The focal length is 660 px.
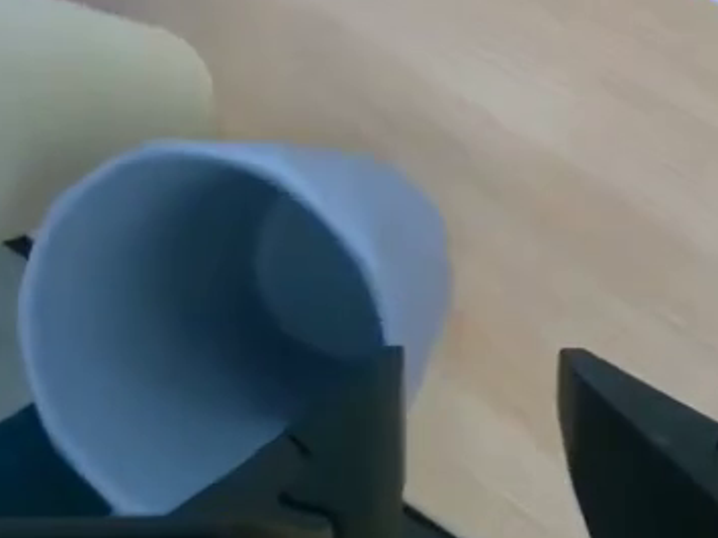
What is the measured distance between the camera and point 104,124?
0.583 feet

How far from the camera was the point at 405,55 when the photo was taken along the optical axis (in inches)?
8.39

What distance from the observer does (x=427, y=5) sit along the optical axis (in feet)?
0.681

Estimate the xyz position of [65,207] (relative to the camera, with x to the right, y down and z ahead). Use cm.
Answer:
(-6.2, -1.3, 14.8)

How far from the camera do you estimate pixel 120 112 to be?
18.4cm

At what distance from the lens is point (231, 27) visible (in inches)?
9.15

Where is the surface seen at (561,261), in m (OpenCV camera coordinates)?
(0.066, -0.002, 0.209)

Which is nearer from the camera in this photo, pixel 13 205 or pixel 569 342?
pixel 13 205

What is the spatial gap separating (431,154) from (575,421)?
138mm

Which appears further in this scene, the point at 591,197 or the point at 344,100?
the point at 344,100

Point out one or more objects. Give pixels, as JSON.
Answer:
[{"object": "grey-lavender mug", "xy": [229, 306]}]

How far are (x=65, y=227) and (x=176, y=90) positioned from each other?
80 mm

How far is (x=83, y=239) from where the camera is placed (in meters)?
0.156

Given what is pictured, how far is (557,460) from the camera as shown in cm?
22.4

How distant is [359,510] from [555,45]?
16.9 cm

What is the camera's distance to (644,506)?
0.071 metres

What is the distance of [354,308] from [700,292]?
11.1cm

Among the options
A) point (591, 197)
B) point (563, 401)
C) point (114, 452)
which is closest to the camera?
point (563, 401)
